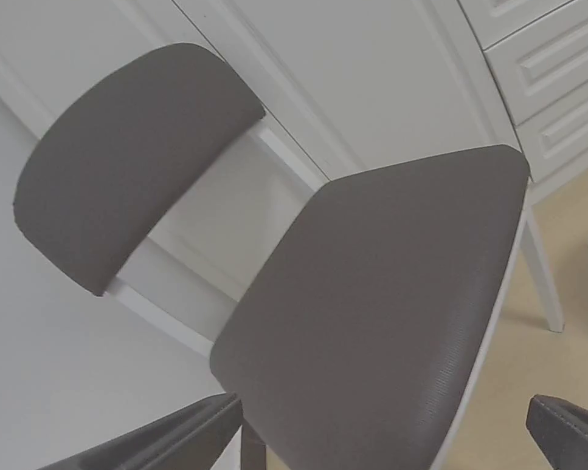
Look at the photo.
Input: Judging by depth only, is point [315, 469] nearer to the viewer than point [548, 99]?
Output: Yes
Input: Is point [340, 442] more distant from the camera than 20 inches?
Output: No
Input: What is the depth value of point [360, 455]? (in inches)
Output: 7 inches
Input: Point [537, 419] and point [260, 31]: how much farther off is the second one? (in inches)
Output: 17 inches
Input: If I drew a straight line from point [389, 190] to point [260, 31], how long would it be? (in inches)
Output: 14 inches
Input: How far off is point [389, 190] from whoever took this picture? (in inches)
Output: 16 inches
